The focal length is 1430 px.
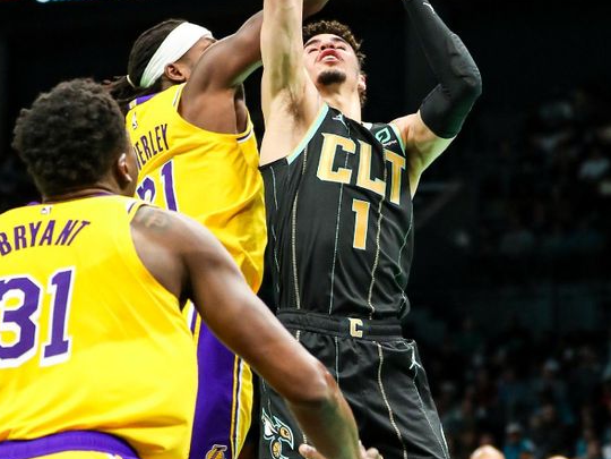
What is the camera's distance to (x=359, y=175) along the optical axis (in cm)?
505

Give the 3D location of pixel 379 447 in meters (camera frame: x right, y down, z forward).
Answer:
(0.25, 0.72, 4.78)

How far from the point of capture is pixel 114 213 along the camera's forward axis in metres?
3.26

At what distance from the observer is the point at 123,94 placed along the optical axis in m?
5.71

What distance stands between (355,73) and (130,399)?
250cm

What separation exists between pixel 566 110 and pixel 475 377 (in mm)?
5720

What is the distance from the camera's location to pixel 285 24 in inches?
192

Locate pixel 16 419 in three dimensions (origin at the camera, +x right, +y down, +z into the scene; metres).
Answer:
(-0.62, 0.41, 3.12)

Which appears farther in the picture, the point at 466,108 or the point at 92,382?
the point at 466,108

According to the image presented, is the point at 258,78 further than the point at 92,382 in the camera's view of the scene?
Yes

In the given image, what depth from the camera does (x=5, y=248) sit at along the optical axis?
327 centimetres

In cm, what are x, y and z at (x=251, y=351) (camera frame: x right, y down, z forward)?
(-12, 27, 322)

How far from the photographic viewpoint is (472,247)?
19769 mm

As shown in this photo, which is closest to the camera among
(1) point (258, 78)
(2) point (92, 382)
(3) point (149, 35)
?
(2) point (92, 382)

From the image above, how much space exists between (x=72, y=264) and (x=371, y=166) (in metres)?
2.08

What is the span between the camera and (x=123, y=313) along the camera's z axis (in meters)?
3.18

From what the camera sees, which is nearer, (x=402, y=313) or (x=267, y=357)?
(x=267, y=357)

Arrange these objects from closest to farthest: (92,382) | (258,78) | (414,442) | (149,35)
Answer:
1. (92,382)
2. (414,442)
3. (149,35)
4. (258,78)

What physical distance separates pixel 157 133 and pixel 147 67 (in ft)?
1.31

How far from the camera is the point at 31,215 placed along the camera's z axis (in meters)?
3.31

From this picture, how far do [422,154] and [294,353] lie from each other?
2136 mm

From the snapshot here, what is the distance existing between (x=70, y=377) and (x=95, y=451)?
17 cm

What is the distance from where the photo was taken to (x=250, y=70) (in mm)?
5153
